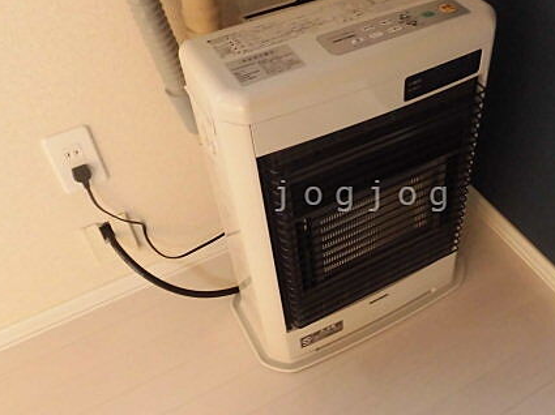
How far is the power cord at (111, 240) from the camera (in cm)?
108.4
